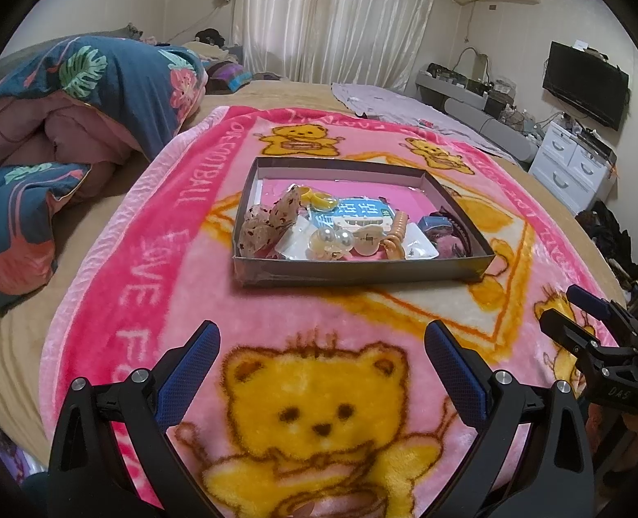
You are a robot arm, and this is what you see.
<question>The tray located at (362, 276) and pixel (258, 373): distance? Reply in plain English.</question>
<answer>Roughly 132 mm.</answer>
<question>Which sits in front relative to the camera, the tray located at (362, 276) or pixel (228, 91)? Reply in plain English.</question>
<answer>The nearer one is the tray located at (362, 276).</answer>
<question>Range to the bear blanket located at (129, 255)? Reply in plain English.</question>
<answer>Somewhere near 245 mm.</answer>
